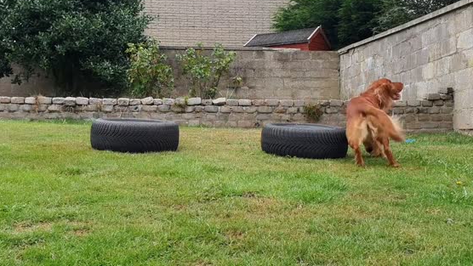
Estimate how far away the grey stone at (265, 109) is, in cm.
1018.8
